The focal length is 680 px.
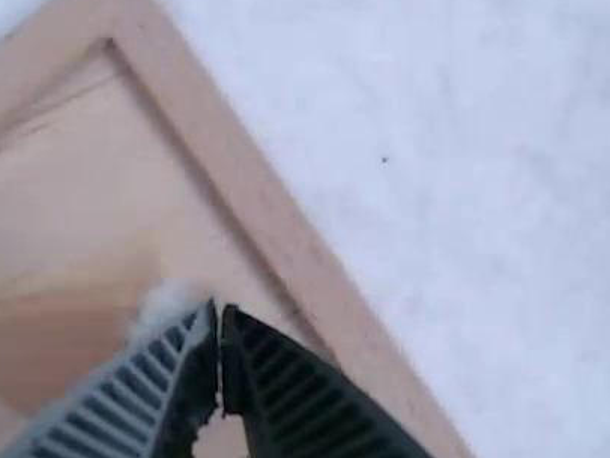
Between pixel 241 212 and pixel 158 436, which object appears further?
pixel 241 212

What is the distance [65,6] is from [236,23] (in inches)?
1.18

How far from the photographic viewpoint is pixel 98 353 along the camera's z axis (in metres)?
0.13

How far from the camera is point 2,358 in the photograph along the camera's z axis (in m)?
0.13

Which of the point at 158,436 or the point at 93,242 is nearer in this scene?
the point at 158,436

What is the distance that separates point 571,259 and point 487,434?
3.8 cm

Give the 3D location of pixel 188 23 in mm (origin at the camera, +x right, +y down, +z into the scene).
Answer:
(-21, -37, 121)

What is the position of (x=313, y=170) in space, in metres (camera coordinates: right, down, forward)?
(0.002, -0.011, 0.127)

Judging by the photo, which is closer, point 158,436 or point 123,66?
point 158,436

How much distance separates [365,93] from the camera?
125mm

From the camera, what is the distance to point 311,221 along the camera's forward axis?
128mm

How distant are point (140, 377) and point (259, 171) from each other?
0.04 metres

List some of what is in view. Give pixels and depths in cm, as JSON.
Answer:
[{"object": "square wooden tray", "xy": [227, 168], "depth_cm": 12.2}]

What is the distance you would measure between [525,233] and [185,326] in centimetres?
6.6

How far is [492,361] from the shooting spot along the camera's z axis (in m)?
0.14

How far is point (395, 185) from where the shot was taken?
12.8 centimetres

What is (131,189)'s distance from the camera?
0.12m

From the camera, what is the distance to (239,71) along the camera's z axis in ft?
0.40
